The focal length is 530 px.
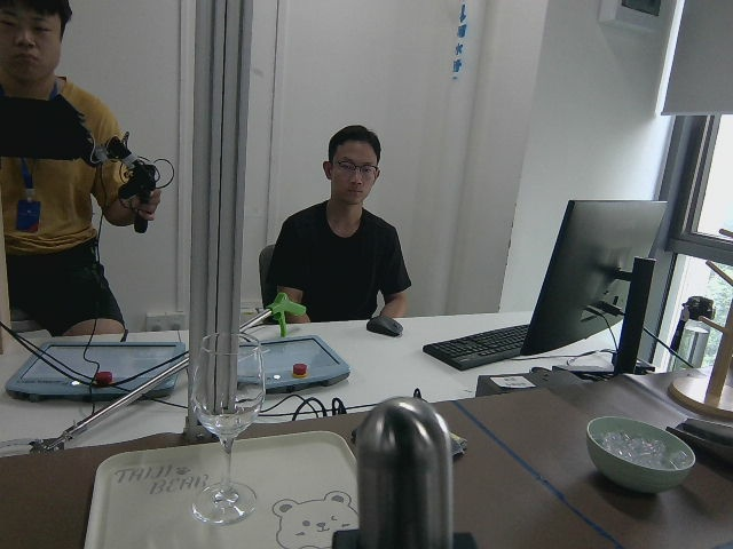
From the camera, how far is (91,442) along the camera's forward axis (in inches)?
34.35

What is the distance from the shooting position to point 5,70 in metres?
1.45

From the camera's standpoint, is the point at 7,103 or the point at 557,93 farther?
the point at 557,93

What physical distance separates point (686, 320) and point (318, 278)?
1.11m

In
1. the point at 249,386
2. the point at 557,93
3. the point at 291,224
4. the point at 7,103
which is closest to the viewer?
the point at 249,386

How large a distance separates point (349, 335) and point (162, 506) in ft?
2.92

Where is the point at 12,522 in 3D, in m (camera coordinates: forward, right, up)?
(0.545, -0.366, -0.253)

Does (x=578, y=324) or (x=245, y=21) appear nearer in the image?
(x=245, y=21)

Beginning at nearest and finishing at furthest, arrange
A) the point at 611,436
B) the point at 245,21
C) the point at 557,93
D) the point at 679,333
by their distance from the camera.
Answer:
the point at 245,21 → the point at 611,436 → the point at 679,333 → the point at 557,93

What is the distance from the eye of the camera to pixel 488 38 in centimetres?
245.6

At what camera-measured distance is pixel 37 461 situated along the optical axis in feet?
2.13

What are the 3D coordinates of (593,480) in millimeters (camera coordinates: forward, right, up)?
(717, 305, -275)

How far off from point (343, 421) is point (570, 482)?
1.074ft

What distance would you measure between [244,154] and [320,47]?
211.2 centimetres

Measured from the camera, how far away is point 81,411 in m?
0.96

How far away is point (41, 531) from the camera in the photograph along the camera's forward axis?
538 millimetres

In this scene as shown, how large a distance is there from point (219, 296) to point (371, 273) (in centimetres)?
127.4

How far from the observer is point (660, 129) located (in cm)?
265.9

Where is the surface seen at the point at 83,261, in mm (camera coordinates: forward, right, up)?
(1585, -846, 48)

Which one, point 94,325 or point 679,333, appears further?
point 94,325

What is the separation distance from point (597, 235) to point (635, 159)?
1863 millimetres

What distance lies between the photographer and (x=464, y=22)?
2460 millimetres

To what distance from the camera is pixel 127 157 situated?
121.7 centimetres
